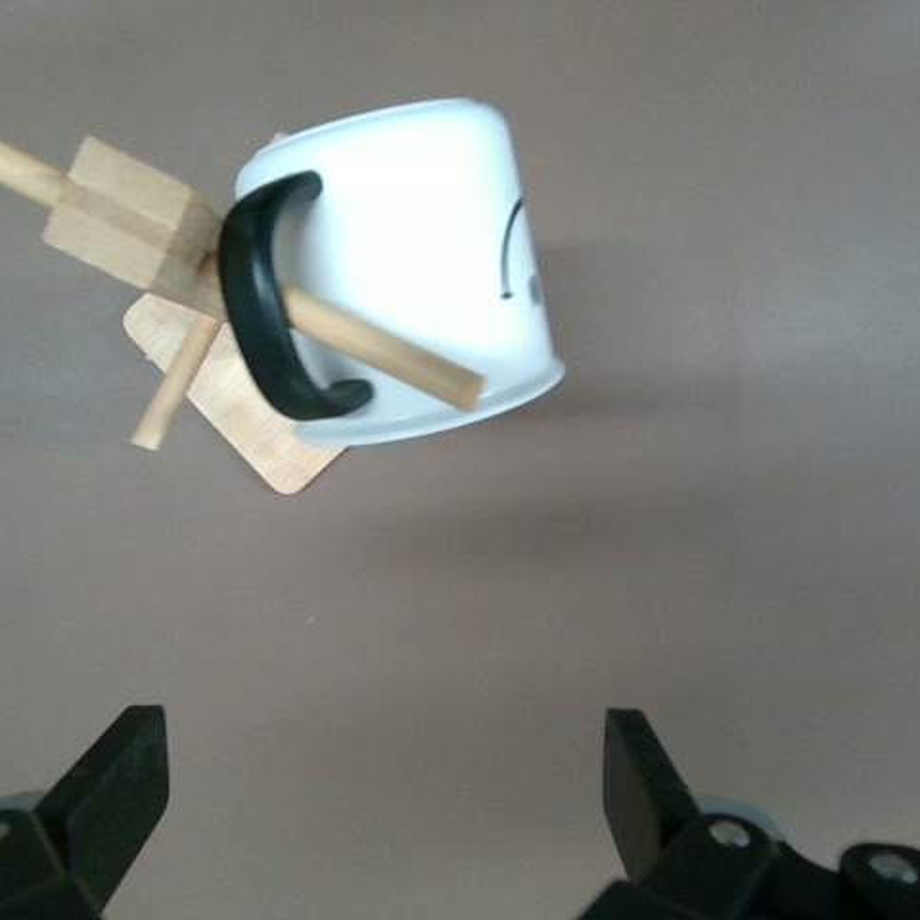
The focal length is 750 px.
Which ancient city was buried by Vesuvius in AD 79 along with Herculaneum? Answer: Pompeii
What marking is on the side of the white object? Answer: A thin dark curved line
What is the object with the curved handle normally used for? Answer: It is a mug, normally used for drinking hot drinks.
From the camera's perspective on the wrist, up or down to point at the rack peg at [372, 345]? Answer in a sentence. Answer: Aiming the end effector at the rack peg at [372, 345] requires, in the camera image, a move up.
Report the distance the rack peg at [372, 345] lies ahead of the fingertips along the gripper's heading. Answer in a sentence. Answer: Projected onto the approach axis, the distance from the fingertips to the rack peg at [372, 345] comes to 23 mm.
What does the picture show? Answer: A white mug with a black handle hangs on a wooden peg stand above a plain grey-brown surface, with two black gripper fingers at the bottom.
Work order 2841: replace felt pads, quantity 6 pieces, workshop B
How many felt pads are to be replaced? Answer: The work order calls for 6 felt pads.
